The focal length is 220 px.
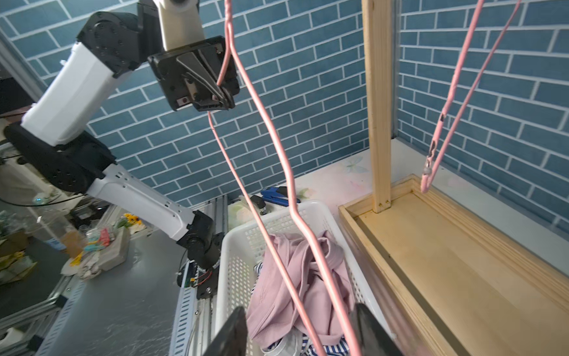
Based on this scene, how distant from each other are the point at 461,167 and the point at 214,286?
2.609 ft

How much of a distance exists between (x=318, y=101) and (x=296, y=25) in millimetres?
228

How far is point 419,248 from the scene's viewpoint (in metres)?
0.484

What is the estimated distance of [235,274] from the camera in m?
0.485

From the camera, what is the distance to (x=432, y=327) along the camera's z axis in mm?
323

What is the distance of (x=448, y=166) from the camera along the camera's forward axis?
0.699 meters

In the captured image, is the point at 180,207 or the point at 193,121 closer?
the point at 180,207

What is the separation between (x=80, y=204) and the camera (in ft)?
3.619

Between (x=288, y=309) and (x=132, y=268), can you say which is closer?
(x=288, y=309)

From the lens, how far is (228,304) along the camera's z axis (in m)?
0.413

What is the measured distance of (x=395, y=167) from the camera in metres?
0.738

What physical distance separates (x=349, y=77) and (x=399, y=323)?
710mm

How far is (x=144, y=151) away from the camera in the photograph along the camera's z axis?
0.741 metres

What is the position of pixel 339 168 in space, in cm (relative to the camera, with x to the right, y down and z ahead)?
(21.0, -2.9, 81.5)

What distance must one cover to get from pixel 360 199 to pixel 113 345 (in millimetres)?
682

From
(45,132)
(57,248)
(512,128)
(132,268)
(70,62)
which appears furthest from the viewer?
(57,248)

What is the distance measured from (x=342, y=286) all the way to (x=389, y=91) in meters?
0.367

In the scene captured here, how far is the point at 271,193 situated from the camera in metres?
0.743

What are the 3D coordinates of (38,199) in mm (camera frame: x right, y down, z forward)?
(-1064, 87, 994)

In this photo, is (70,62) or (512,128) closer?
(70,62)

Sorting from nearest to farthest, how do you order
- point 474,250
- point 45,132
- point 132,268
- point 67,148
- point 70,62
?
point 70,62 → point 45,132 → point 67,148 → point 474,250 → point 132,268

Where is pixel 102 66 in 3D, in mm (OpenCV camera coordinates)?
(-260, -148, 334)

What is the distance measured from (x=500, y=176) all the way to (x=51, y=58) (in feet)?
3.869
